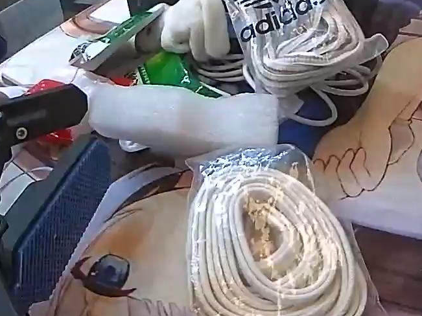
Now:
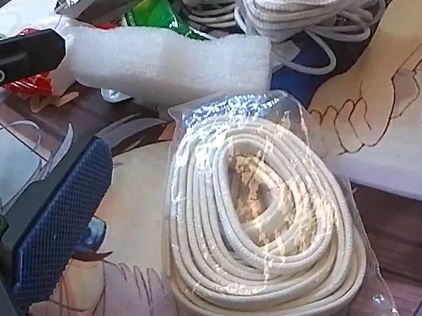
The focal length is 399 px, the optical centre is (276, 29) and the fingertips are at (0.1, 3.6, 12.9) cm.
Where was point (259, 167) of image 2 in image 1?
[270, 212]
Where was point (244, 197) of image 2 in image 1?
[257, 238]
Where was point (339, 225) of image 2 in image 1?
[342, 262]
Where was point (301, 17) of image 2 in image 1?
[305, 76]
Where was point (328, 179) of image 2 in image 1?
[332, 221]
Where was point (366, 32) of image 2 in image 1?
[365, 85]
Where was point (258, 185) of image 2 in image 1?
[270, 228]
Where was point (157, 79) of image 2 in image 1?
[175, 134]
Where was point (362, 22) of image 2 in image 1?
[361, 77]
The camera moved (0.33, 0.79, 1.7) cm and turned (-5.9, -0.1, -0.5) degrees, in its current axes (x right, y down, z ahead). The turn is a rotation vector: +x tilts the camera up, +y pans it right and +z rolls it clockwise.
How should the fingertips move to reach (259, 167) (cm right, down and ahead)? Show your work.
Match in image 1: (270, 212)
Lens distortion: large, but it mostly cancels out here
Without the rotation = (270, 212) rotated by (5.9, 0.1, 0.5) degrees = (270, 164)
Parallax in x = 270 − 259 = 11 px
Pixels from centre = 270 − 276 = -6 px
Depth = (focal length × move right − pixels from centre × move ahead) ÷ parallax = (399 × 0.33 − (-6) × 1.7) ÷ 11 = (131.67 − (-10.2)) ÷ 11 = 141.87 ÷ 11 = 12.9 cm
Right of the camera = (x − centre x) × depth ÷ focal length = (259 − 276) × 12.9 ÷ 399 = -0.5 cm
Down from the camera = (y − centre y) × depth ÷ focal length = (167 − 29) × 12.9 ÷ 399 = 4.5 cm
From the fingertips = (right, down, depth) − fingertips = (-0.5, 4.5, 12.9) − (0.1, 3.6, 12.9) = (-0.6, 0.9, 0.0) cm
Would the fingertips close on that exact spot? yes
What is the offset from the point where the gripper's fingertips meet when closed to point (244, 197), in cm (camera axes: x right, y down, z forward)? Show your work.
Match in image 1: (257, 238)
Lens distortion: large, but it mostly cancels out here
Without the rotation = (257, 238) rotated by (5.9, 0.1, 0.5) degrees = (257, 188)
Parallax in x = 257 − 244 = 13 px
Pixels from centre = 257 − 276 = -19 px
Depth = (focal length × move right − pixels from centre × move ahead) ÷ parallax = (399 × 0.33 − (-19) × 1.7) ÷ 13 = (131.67 − (-32.3)) ÷ 13 = 163.97 ÷ 13 = 12.6 cm
Right of the camera ≈ -1.1 cm
Down from the camera ≈ 5.6 cm
From the fingertips = (right, down, depth) − fingertips = (-1.1, 5.6, 12.6) − (0.1, 3.6, 12.9) = (-1.2, 2.0, -0.3) cm
Would the fingertips close on that exact spot? no
